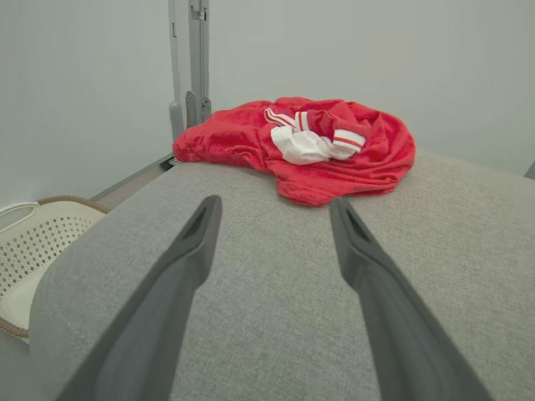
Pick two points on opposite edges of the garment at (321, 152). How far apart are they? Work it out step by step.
Physical size ≈ 31.8 cm
Opposite edges: (173, 145), (414, 157)
Apparent size = √((414 − 173)² + (157 − 145)²) = 241 px
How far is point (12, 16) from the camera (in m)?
0.423
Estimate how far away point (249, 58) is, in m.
0.836
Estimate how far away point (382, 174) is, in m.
0.315
